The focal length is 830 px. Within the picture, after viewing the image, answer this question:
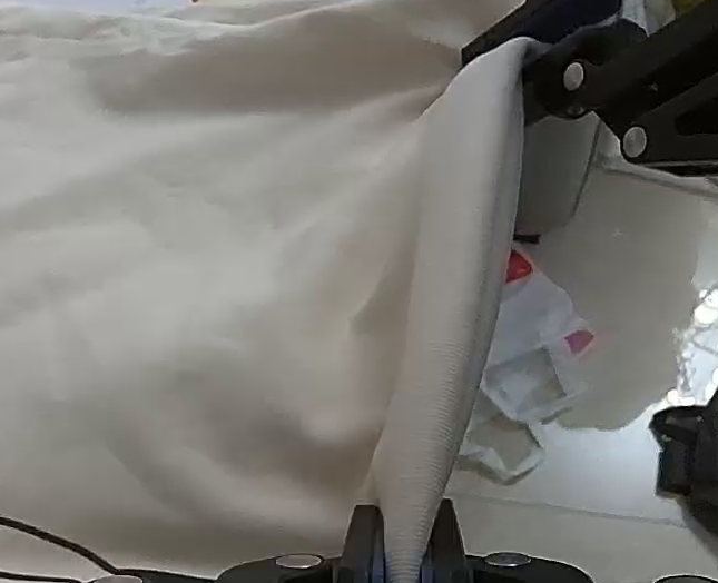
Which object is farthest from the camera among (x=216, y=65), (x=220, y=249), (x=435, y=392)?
(x=216, y=65)

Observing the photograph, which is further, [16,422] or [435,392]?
[16,422]

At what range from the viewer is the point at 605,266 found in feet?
3.836

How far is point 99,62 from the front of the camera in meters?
0.261

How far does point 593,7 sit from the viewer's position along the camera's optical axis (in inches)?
7.80

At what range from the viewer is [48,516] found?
0.175m

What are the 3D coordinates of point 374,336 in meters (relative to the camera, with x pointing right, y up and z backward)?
(0.003, -0.010, -0.183)

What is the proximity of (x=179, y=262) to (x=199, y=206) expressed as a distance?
2.0cm

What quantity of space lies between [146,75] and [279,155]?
0.059 m

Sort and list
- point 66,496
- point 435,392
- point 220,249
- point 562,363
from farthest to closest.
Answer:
point 562,363 > point 220,249 > point 66,496 > point 435,392

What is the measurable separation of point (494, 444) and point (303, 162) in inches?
33.33

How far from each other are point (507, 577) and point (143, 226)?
156mm

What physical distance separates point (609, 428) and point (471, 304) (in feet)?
3.058

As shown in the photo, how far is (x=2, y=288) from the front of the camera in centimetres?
21.3

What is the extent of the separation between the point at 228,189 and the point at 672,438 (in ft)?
2.898

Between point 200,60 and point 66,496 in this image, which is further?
point 200,60

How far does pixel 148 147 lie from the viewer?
24.1 cm

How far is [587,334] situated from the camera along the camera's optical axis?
3.621 ft

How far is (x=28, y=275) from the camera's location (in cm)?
21.4

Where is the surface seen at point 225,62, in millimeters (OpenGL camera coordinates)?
(-42, 71, -250)

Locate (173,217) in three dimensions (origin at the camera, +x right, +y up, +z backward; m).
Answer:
(-0.051, 0.020, -0.224)

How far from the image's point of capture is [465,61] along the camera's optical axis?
225 mm

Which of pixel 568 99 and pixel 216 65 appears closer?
pixel 568 99
